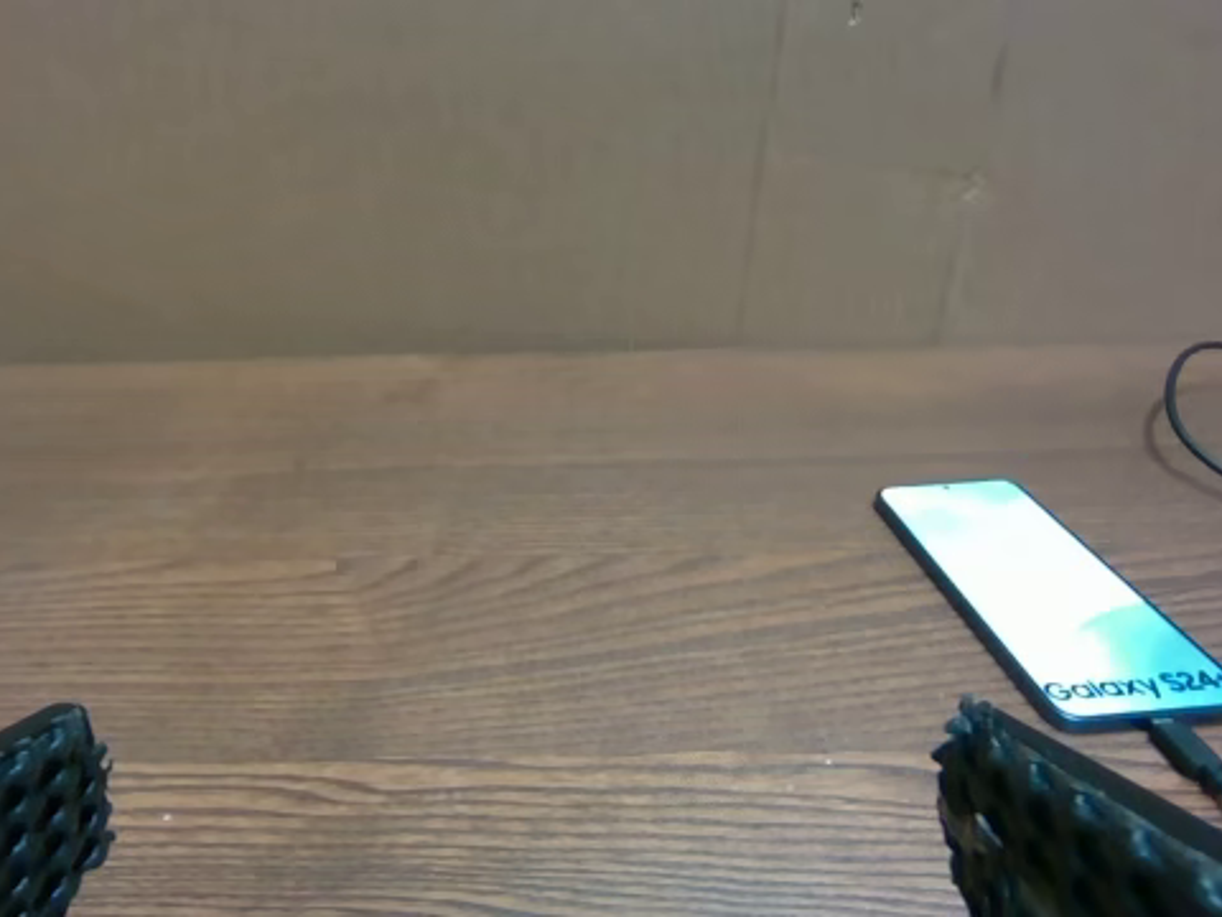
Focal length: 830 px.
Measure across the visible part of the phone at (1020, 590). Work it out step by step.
Real span ≈ 14.9 cm
Edge pixels: (904, 487), (1163, 717)
Span in the image = √((1163 − 904)² + (717 − 487)²) = 346 px
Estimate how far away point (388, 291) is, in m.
0.606
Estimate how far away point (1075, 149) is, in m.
0.539
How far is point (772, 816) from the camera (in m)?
0.276
